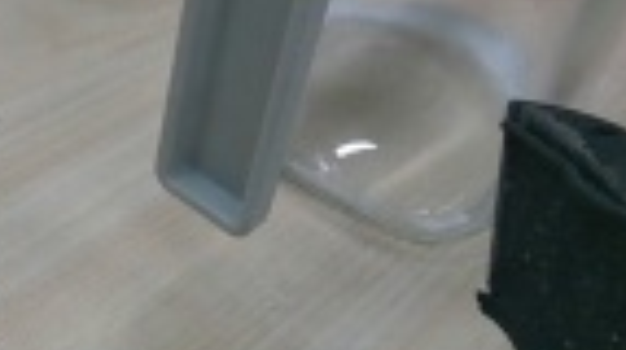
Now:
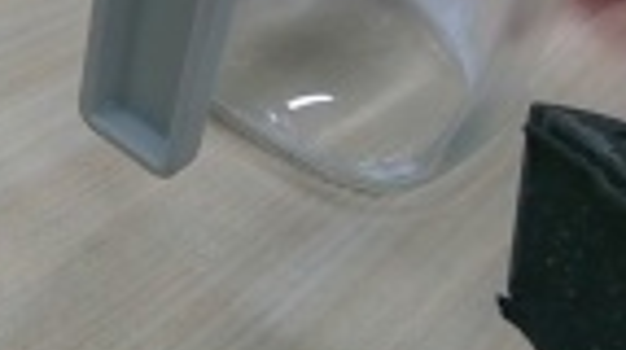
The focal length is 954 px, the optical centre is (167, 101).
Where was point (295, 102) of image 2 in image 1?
[342, 150]
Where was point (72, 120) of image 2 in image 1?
[143, 178]
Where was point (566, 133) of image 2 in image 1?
on the gripper
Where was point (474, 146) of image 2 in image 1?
hidden
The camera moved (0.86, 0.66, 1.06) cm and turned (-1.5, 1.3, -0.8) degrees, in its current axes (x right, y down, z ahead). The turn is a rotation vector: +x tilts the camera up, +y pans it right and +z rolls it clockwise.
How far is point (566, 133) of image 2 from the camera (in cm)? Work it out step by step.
Same point in image 1: it moves with the camera, so can't triangulate
Estimated depth ≈ 9.2 cm
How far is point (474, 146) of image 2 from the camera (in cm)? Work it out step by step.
Same point in image 1: hidden, so can't triangulate
Estimated depth ≈ 19.6 cm
